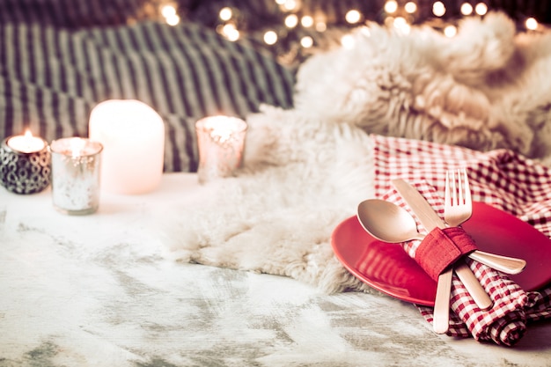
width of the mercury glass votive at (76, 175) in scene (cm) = 5
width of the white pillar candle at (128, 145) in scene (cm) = 7
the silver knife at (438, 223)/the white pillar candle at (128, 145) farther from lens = white pillar candle
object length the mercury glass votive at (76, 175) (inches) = 3
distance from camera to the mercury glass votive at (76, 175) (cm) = 100
